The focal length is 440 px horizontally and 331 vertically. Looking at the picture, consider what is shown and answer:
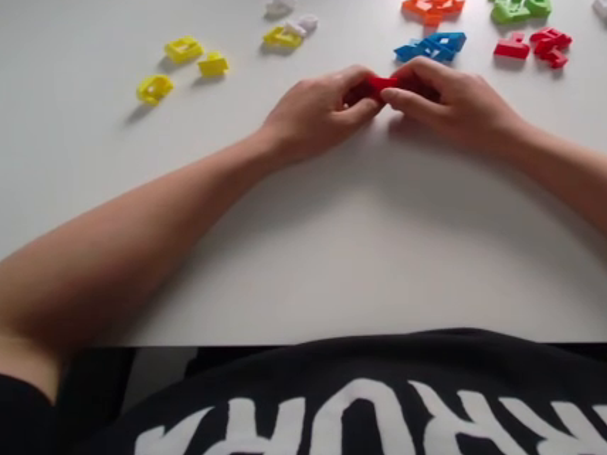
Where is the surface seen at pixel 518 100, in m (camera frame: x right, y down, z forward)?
(0.213, -0.166, 0.397)

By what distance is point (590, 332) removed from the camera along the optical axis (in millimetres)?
316

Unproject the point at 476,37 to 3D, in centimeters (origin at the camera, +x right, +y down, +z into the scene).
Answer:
(19.4, -28.0, 43.5)

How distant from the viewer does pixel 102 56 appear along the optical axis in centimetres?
47.4

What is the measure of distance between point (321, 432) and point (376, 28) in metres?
0.476

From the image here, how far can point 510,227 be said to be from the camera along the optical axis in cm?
34.6

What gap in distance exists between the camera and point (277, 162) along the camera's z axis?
362mm

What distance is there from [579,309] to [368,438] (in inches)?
7.41

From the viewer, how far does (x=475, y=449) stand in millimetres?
222

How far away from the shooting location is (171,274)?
34.9 cm

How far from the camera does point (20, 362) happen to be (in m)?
0.292

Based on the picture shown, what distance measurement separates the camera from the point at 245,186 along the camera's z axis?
0.364 m

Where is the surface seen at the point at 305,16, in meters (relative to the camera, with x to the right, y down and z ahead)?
(0.001, -0.314, 0.446)

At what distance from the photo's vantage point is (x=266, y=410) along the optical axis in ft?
0.977
